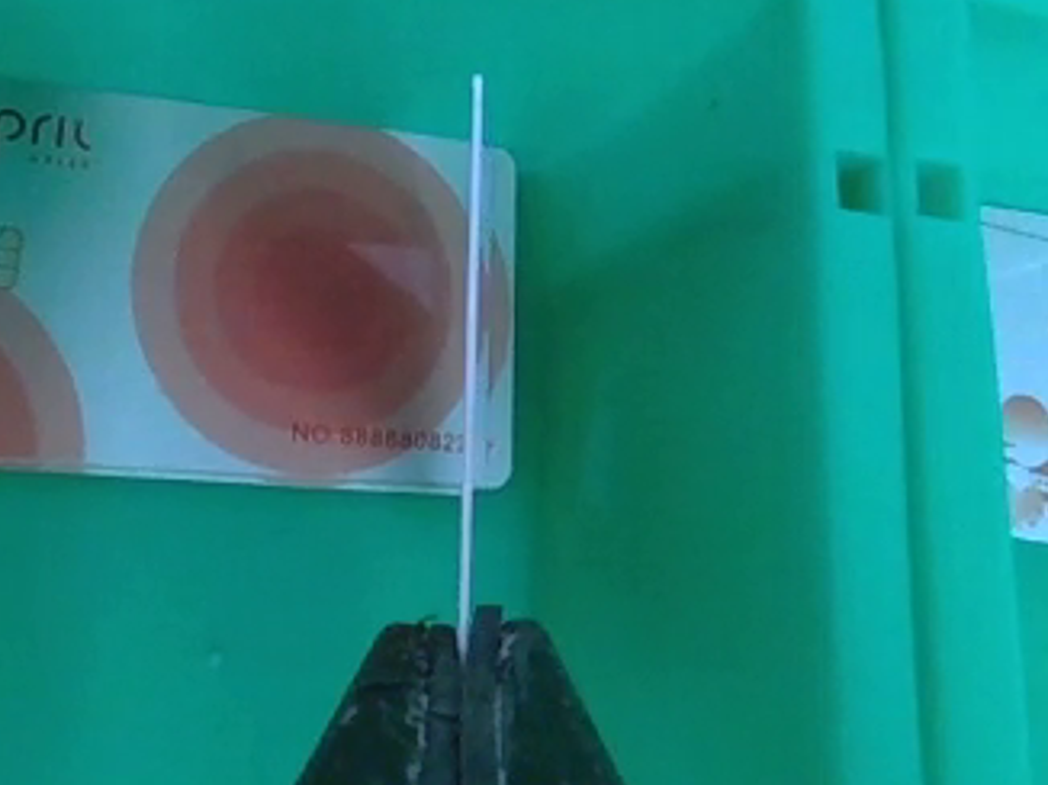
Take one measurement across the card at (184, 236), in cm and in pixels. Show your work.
Real size ~ 5.4 cm
Edge pixels: (166, 474), (194, 105)
Size in pixels = sqrt((194 - 166)**2 + (474 - 105)**2) = 370 px
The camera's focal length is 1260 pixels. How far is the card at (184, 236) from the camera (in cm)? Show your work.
Depth = focal length * real size / size in pixels = 1260 * 5.4 / 370 = 18.4 cm
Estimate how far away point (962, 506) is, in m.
0.132
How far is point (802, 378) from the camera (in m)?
0.136
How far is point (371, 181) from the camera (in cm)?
19.3
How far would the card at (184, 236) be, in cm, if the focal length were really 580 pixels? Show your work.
Depth = focal length * real size / size in pixels = 580 * 5.4 / 370 = 8.5 cm
